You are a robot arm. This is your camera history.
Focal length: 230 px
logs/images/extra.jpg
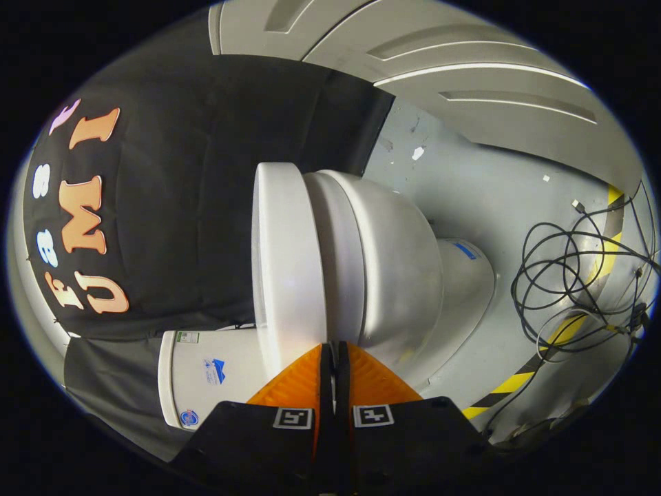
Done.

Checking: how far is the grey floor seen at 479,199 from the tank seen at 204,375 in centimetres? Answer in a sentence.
The distance of the grey floor seen at 479,199 from the tank seen at 204,375 is about 68.6 cm.
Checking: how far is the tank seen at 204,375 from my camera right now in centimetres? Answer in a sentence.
Along the camera's viewing axis, the tank seen at 204,375 is 35.9 cm out.
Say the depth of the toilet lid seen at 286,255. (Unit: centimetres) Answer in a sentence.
The distance between the lens and the toilet lid seen at 286,255 is 11.9 cm.
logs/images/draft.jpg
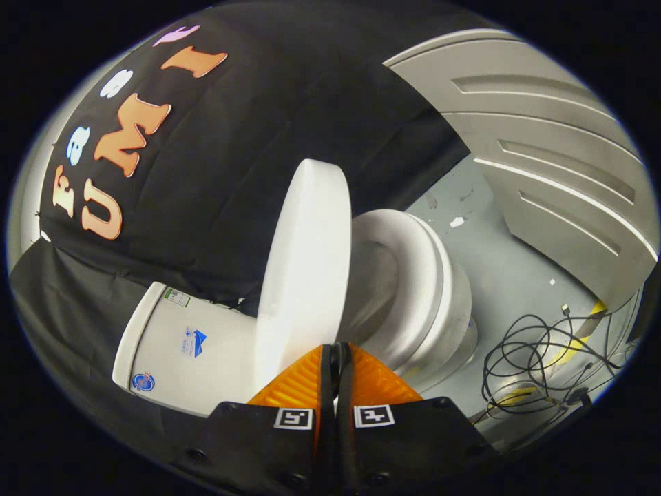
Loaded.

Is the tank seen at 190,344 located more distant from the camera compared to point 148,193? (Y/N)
N
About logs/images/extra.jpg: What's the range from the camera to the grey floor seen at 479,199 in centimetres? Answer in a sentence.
Relative to the camera, the grey floor seen at 479,199 sits at a depth of 33.0 cm.
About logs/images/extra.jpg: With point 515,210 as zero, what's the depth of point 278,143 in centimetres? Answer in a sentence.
The depth gap between point 515,210 and the farther point 278,143 is 46.5 cm.
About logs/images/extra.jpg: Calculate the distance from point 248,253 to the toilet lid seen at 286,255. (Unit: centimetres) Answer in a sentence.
Point 248,253 and the toilet lid seen at 286,255 are 92.1 cm apart.
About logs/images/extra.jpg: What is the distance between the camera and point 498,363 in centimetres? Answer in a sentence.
The depth of point 498,363 is 24.1 cm.
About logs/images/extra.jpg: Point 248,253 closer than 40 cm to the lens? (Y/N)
N
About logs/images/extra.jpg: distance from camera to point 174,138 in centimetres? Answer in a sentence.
The camera is separated from point 174,138 by 56.0 cm.
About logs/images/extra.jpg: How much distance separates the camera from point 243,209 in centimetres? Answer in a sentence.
The z-distance from the camera to point 243,209 is 83.8 cm.
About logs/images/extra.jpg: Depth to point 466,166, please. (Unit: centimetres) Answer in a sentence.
Point 466,166 is at a depth of 35.2 cm.
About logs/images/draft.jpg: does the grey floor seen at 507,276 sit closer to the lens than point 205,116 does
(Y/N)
Y
